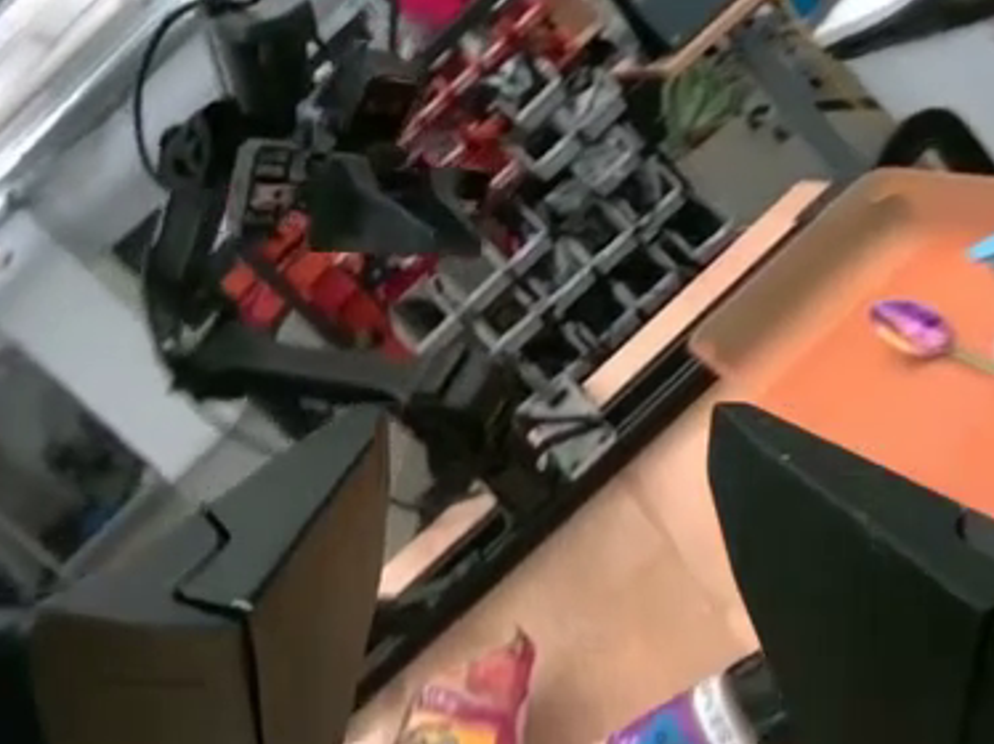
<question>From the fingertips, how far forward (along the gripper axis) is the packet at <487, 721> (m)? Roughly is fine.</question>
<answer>The fingertips would draw level with the packet at <487, 721> after a forward move of 0.27 m.</answer>
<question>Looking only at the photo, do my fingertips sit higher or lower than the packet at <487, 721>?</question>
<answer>In the photo, the fingertips appear higher than the packet at <487, 721>.</answer>
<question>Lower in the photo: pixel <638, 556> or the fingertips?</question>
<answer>In the photo, pixel <638, 556> appears lower than the fingertips.</answer>
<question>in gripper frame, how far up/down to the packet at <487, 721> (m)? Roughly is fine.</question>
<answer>The up/down offset of the packet at <487, 721> from the tool axis, in gripper coordinates, is 0.34 m down.</answer>
